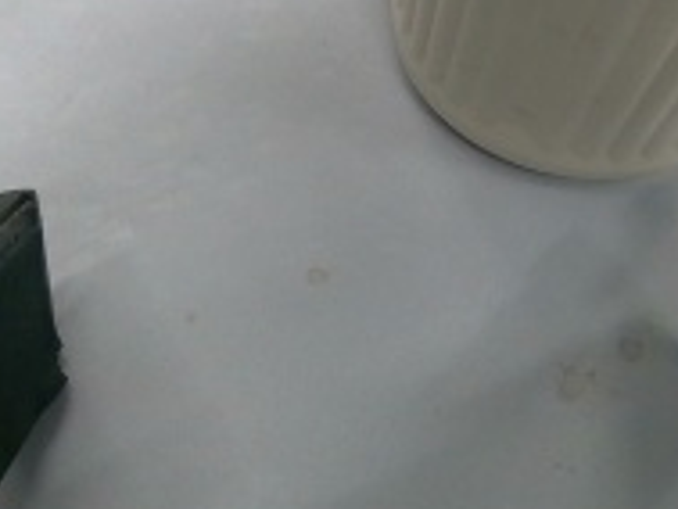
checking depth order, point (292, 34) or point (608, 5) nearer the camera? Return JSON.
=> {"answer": "point (608, 5)"}
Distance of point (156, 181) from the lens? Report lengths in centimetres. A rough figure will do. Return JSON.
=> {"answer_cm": 12}
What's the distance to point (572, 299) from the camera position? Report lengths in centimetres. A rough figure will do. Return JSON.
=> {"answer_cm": 11}
